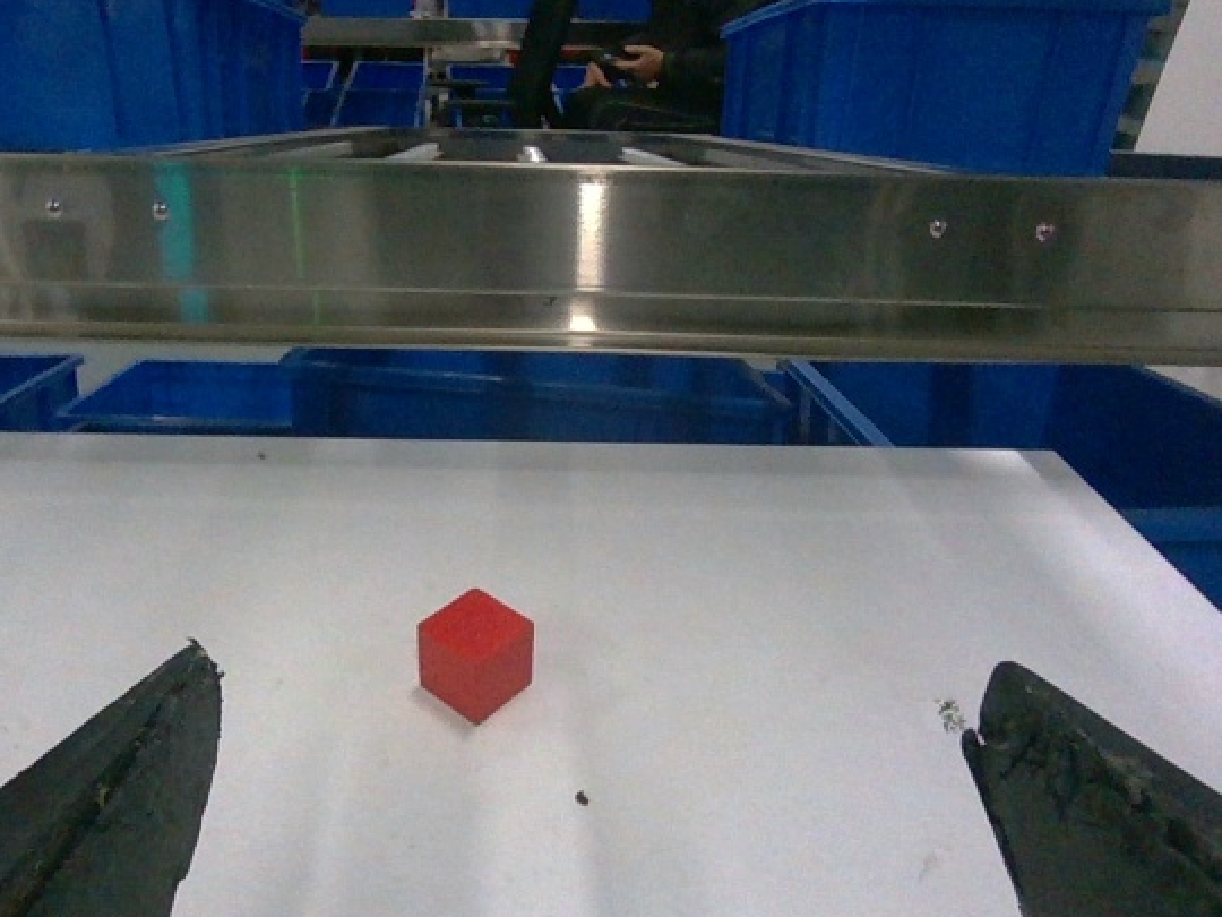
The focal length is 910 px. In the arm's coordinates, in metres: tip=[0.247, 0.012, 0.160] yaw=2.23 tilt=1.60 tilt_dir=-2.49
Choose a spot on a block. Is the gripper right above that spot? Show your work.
Block: pixel (476, 653)
Going straight down, the gripper lands: below the image
Gap right in the image ≈ -0.023 m
Gap up in the image ≈ 0.207 m
Image right, in the arm's axes = (cos(yaw), sin(yaw)) = (cos(2.23), sin(2.23)) = (-0.612, 0.790)
Image up, in the arm's axes = (-sin(yaw), cos(yaw)) = (-0.790, -0.612)
Move = gap right * image right + gap up * image up = -0.023 * (-0.612, 0.790) + 0.207 * (-0.790, -0.612) = (-0.149, -0.145) m
Target = tip + move = (0.247, 0.012) + (-0.149, -0.145) = (0.098, -0.133) m
Length of the move = sqrt((-0.149)^2 + (-0.145)^2) = 0.208 m
Lined up (within 0.02 m)? 0.208 >= 0.02, so no
